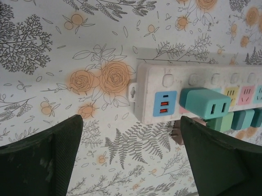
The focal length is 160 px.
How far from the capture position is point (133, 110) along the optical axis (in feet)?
0.758

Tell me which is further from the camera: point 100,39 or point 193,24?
point 193,24

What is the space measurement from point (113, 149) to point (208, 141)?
0.560ft

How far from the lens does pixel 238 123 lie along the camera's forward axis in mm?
301

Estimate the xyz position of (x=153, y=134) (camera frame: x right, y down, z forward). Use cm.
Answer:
(3.9, 5.8, 26.0)

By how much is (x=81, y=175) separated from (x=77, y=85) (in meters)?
0.136

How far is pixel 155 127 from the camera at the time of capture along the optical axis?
0.846ft

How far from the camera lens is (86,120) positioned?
0.208m

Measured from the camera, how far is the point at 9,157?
6.2 cm

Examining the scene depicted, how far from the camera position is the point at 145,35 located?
0.665 ft

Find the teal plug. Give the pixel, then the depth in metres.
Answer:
[204, 103], 0.177 metres

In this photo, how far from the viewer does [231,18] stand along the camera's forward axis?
0.248 m

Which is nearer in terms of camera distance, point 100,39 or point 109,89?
point 100,39

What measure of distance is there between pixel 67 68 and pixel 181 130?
13.7 centimetres

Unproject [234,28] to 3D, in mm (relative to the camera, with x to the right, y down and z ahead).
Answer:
(170, -113, 257)

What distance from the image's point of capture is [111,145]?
236mm

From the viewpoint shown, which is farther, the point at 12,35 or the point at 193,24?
the point at 193,24

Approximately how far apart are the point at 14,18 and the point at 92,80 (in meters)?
0.095
